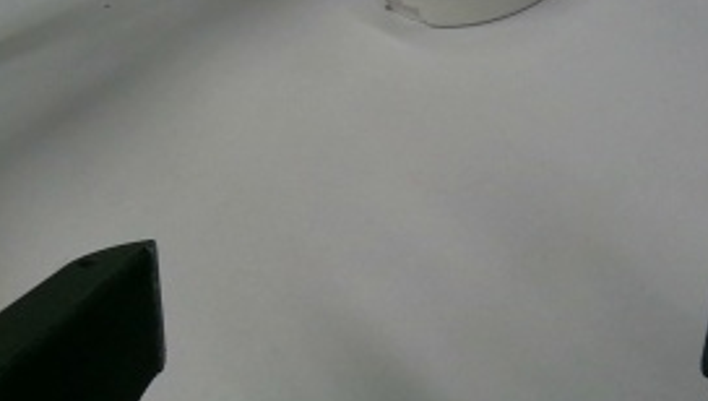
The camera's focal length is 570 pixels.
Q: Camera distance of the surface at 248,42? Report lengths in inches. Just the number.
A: 12.0
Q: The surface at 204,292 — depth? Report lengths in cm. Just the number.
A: 20.7
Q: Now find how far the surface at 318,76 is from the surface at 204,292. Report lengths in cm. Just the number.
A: 11.7
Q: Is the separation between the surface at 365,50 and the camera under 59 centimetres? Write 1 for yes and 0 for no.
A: 1
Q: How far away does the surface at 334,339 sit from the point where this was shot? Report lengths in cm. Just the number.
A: 18.0
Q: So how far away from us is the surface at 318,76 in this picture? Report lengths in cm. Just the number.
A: 26.9
